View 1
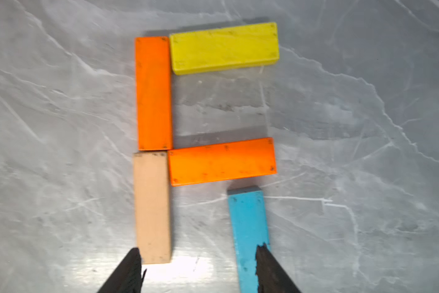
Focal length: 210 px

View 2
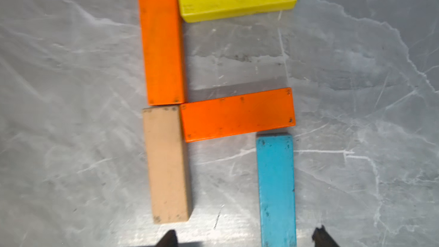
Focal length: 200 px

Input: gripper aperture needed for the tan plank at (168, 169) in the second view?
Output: 0.033 metres
